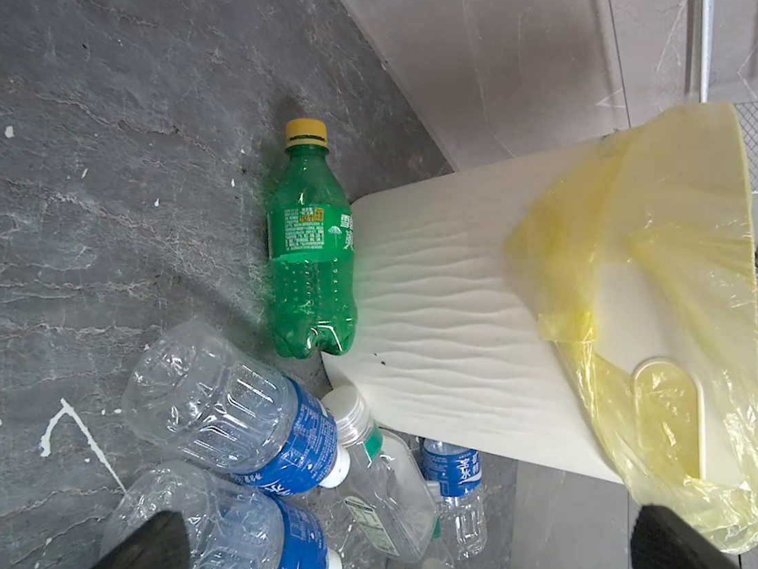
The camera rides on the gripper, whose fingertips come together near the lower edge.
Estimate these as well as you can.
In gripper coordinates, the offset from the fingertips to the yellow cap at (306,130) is 2.9 inches to the left, 1.0 inches up and 11.1 inches forward.
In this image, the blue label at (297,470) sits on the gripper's left.
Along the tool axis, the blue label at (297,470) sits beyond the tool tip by 5.6 inches.
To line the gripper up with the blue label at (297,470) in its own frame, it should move 2.7 inches to the left and 5.5 inches down.
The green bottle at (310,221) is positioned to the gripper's left.
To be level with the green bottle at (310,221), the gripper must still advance 9.3 inches.
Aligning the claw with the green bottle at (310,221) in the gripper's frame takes 2.6 inches to the left and 0.9 inches down.
